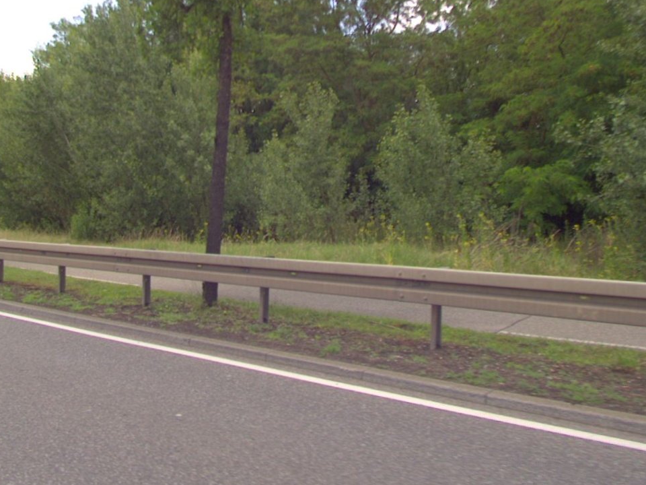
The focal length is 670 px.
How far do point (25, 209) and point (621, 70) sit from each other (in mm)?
20547

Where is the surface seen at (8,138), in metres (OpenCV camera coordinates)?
(-11.03, -3.51, 22.18)

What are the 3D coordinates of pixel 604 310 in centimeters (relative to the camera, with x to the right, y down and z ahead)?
(197, 46, 515)

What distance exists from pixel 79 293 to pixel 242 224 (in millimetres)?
10858

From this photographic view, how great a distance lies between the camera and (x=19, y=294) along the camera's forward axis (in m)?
9.90

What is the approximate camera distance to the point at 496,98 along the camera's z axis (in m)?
23.6

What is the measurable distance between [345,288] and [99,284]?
243 inches

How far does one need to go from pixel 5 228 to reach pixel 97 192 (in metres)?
8.99

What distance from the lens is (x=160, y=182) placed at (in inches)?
809

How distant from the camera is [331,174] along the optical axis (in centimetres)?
1668

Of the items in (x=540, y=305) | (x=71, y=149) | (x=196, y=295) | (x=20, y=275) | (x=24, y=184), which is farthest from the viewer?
(x=24, y=184)

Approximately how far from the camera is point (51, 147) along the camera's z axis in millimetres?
21292

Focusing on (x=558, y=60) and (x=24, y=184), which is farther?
(x=24, y=184)

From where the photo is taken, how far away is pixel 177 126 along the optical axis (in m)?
17.5

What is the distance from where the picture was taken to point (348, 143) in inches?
903

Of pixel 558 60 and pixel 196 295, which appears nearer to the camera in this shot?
pixel 196 295

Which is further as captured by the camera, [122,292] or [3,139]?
[3,139]

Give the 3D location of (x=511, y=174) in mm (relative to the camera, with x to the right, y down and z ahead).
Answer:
(5042, -1838, 19015)

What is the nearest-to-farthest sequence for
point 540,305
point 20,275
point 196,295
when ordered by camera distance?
point 540,305 < point 196,295 < point 20,275

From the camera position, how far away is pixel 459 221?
1254 cm

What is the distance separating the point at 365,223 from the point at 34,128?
10.9 meters

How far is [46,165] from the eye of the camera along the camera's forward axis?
68.1 ft

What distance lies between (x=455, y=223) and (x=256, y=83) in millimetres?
21914
